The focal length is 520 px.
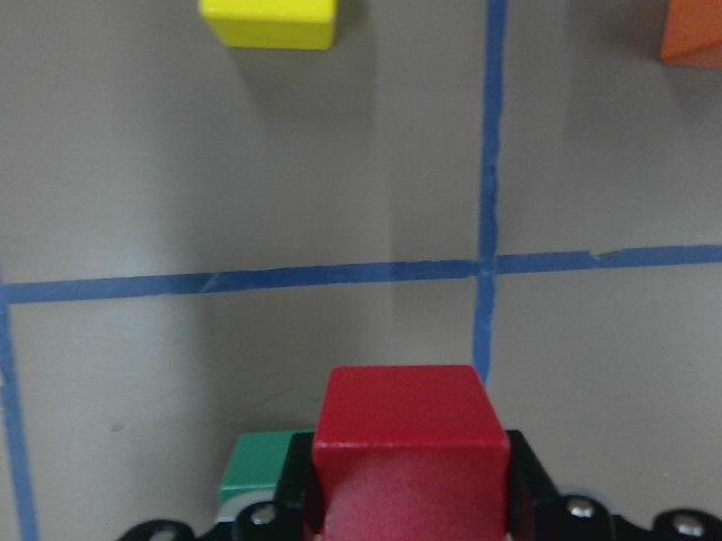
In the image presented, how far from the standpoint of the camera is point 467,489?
137mm

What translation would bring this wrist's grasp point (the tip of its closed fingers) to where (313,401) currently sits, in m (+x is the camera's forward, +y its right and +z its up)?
(0.101, -0.038, -0.008)

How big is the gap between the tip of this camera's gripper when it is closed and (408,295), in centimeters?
10.4

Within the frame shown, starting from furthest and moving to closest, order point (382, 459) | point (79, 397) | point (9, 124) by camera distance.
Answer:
point (79, 397), point (9, 124), point (382, 459)

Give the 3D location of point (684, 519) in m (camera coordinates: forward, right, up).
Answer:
(0.102, 0.063, -0.049)

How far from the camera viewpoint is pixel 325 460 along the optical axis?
13.3cm

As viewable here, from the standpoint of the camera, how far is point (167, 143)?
0.235 m

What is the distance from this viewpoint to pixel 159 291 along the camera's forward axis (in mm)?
248

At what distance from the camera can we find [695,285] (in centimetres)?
26.2

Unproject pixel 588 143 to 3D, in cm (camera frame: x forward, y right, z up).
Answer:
(24.6, 10.5, 5.9)

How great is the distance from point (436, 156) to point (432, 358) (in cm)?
9.9

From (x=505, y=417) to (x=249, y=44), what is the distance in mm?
216

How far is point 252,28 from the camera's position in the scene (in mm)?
210

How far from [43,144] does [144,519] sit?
0.626 ft

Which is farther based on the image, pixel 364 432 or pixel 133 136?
pixel 133 136

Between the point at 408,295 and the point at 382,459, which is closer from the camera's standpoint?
the point at 382,459

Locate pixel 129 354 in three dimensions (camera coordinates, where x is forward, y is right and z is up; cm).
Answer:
(25.2, -11.5, -4.1)

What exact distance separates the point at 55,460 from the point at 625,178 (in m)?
0.312

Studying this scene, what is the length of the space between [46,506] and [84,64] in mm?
215

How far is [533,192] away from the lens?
0.814ft

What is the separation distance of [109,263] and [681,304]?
0.920ft

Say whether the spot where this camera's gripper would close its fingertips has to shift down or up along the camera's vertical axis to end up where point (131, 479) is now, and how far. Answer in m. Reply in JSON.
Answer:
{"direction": "down", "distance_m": 0.048}

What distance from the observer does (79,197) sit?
0.237 meters

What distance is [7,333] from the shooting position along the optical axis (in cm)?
24.5

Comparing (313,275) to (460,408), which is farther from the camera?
(313,275)

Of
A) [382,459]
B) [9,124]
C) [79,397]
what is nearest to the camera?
[382,459]

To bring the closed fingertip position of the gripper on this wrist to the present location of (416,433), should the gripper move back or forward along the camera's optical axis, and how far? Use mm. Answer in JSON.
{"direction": "back", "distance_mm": 21}
